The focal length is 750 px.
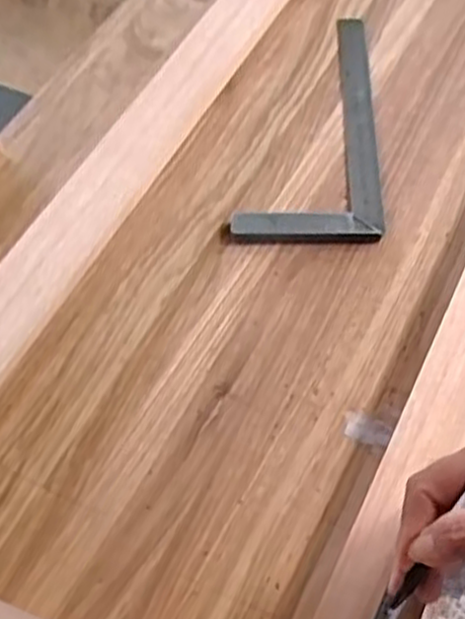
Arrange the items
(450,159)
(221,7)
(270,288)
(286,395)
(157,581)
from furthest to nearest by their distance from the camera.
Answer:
(221,7) → (450,159) → (270,288) → (286,395) → (157,581)

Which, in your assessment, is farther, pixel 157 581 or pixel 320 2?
pixel 320 2

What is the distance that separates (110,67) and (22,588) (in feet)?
1.660

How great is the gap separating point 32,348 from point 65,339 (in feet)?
0.088

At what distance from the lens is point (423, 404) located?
50.2 centimetres

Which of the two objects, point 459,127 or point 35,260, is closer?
point 35,260

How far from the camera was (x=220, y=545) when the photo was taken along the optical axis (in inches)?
19.57

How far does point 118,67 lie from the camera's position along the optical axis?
30.81 inches

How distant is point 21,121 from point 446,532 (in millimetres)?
556

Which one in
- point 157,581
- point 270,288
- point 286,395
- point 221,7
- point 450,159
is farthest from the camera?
point 221,7

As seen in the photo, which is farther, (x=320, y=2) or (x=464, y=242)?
(x=320, y=2)

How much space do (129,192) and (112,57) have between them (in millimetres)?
199

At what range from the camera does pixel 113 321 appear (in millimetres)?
613

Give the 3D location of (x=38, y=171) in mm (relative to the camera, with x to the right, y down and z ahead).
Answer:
(-165, -117, 716)

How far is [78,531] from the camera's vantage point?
20.01 inches

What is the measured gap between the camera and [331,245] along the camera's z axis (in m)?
0.638

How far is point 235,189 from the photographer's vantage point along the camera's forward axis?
684mm

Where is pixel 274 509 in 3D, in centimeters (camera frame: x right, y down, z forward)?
(2.9, 13.9, 50.9)

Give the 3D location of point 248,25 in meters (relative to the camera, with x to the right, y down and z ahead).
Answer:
(0.019, -0.265, 0.763)

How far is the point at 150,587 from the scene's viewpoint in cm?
48.2

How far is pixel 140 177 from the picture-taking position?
66.6 cm

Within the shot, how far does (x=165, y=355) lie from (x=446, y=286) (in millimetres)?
233

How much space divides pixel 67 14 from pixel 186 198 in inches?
68.61
